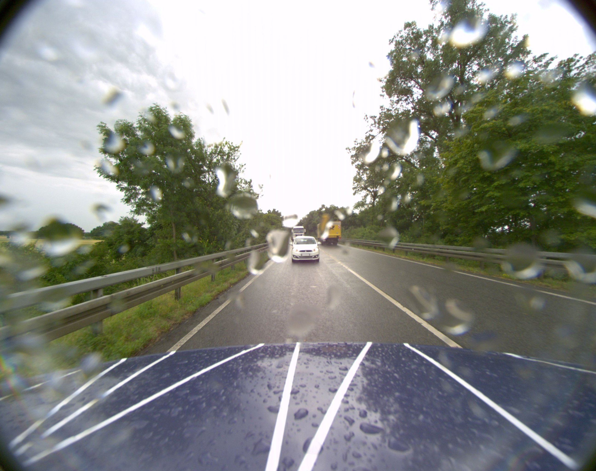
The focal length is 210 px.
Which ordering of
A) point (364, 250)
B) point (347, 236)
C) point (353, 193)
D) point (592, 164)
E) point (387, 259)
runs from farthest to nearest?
point (353, 193), point (347, 236), point (364, 250), point (387, 259), point (592, 164)

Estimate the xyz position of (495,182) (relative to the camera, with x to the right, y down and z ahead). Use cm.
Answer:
(863, -244, 922)

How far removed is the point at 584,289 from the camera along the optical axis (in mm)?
7594

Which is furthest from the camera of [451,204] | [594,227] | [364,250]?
[364,250]

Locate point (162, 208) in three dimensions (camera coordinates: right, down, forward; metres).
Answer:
(-7.51, -1.62, 11.54)

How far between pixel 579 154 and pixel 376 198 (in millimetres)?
44036

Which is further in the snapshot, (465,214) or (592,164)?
(465,214)

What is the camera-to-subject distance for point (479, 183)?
10.1 m

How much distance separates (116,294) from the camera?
339 cm

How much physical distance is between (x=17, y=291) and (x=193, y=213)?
8019mm

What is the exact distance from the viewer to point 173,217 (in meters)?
12.2

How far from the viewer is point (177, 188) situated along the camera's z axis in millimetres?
11219

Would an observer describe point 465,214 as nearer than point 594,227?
No

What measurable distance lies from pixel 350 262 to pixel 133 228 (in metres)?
18.5

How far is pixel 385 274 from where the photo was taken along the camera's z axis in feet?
28.1

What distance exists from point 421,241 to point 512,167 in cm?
936

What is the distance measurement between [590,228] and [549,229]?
2.41 metres

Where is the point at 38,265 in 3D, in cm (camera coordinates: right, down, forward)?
(-1278, 138, 1026)

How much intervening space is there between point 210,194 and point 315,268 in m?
8.78

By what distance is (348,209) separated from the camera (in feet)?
175

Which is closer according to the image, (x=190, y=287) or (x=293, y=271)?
(x=190, y=287)

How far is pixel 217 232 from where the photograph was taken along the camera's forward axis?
45.9 ft

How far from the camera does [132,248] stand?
19.2 meters
